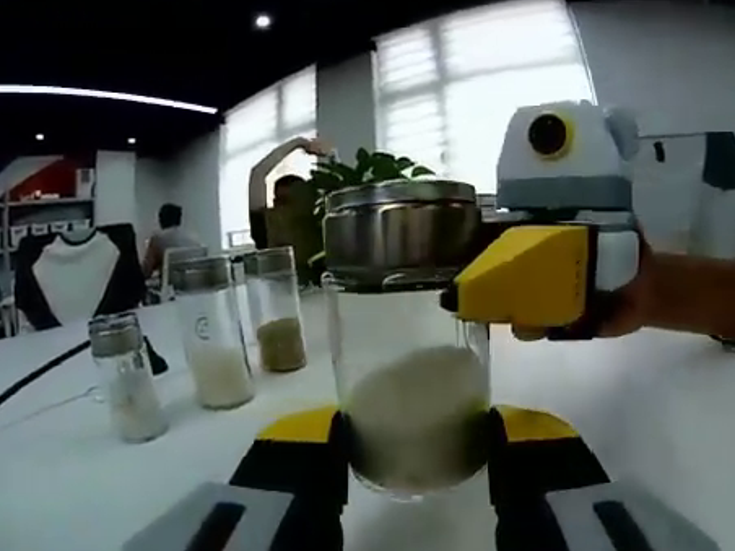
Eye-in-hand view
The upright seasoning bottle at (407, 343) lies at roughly 9 centimeters from the camera.
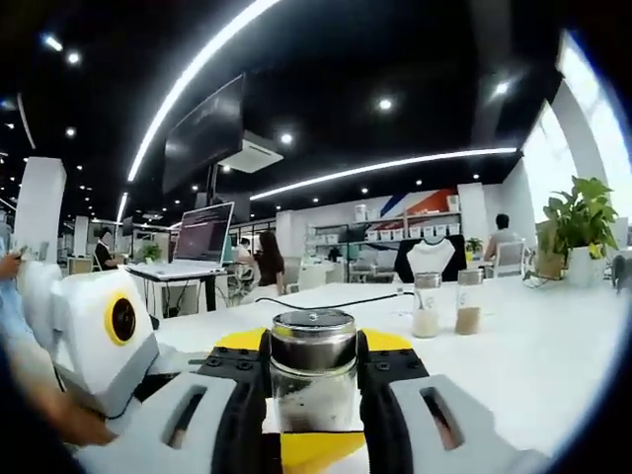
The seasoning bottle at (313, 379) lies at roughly 8 centimeters from the camera.
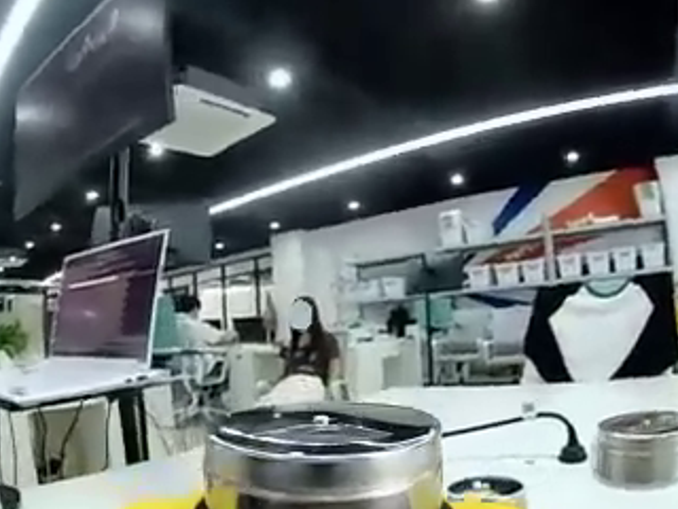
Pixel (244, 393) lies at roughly 384 centimeters from the camera.
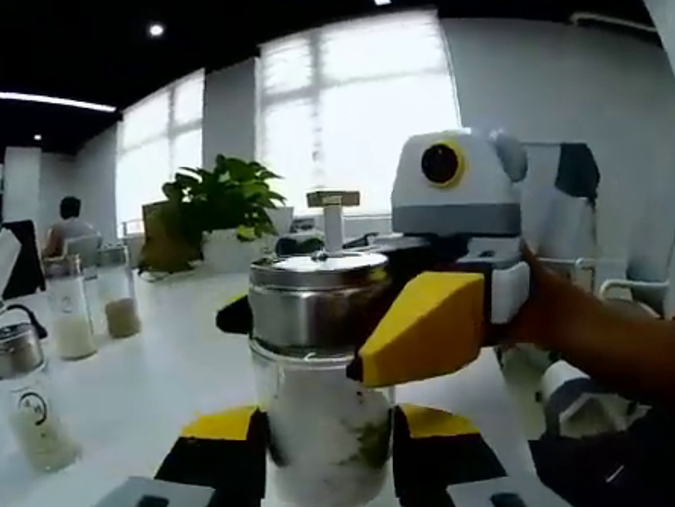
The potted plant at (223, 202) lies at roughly 89 centimeters from the camera.
